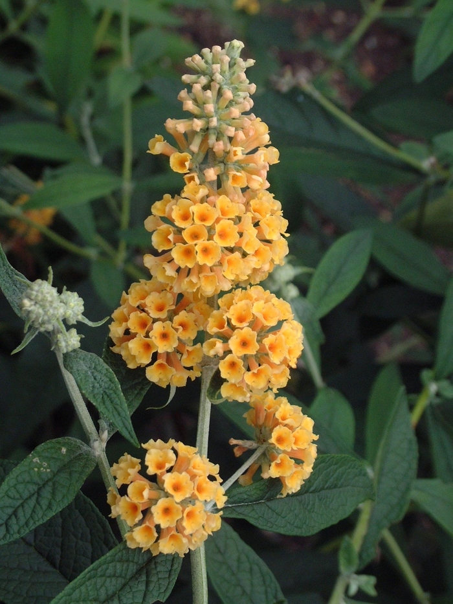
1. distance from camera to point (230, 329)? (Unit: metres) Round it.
0.24
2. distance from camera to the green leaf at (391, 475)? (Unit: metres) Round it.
0.31
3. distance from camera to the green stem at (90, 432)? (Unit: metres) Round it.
0.25
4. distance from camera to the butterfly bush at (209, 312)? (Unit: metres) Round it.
0.25
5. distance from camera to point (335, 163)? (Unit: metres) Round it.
0.41
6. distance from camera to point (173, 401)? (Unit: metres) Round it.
0.41
